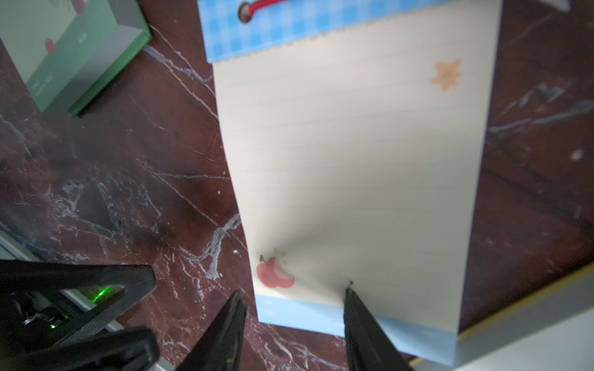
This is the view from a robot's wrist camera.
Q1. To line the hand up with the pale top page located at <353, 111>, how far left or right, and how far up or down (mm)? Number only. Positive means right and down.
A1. 21, -76

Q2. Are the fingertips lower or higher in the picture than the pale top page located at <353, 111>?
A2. lower

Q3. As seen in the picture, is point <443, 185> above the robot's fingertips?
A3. yes

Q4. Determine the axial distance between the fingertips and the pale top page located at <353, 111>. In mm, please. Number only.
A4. 13

